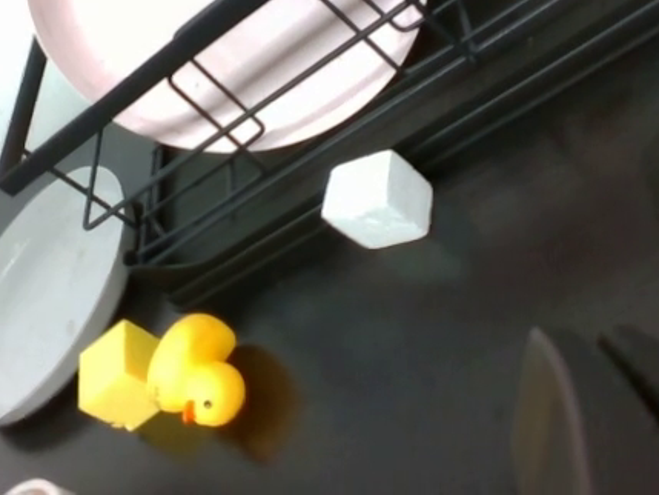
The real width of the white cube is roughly 0.052 m.
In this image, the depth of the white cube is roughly 0.407 m.
